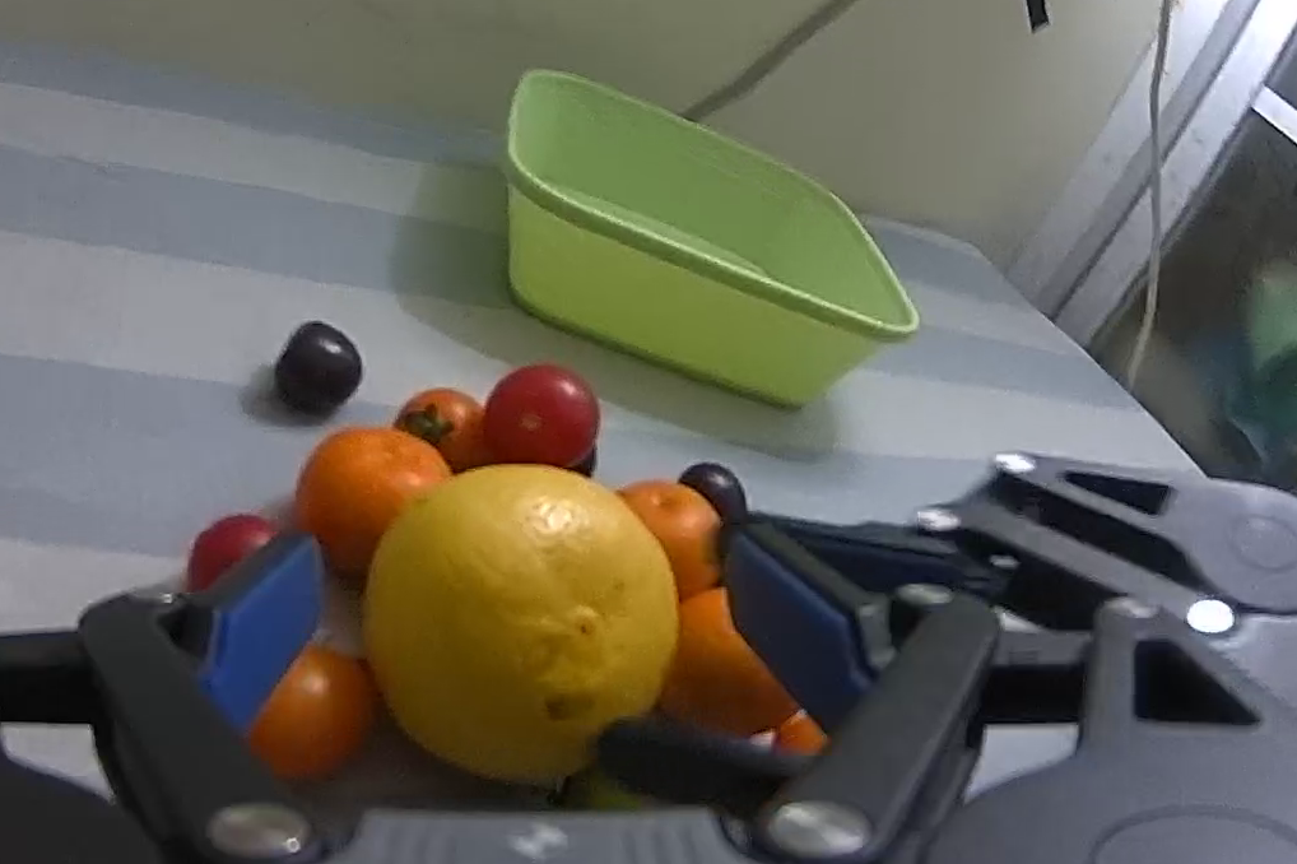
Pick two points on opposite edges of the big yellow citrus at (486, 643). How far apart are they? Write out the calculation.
Real size ≈ 6.2 cm
Edges: (397, 720), (634, 516)
Apparent size = √((634 − 397)² + (720 − 516)²) = 313 px
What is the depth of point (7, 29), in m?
0.381
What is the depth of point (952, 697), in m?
0.074
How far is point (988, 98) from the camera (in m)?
0.634
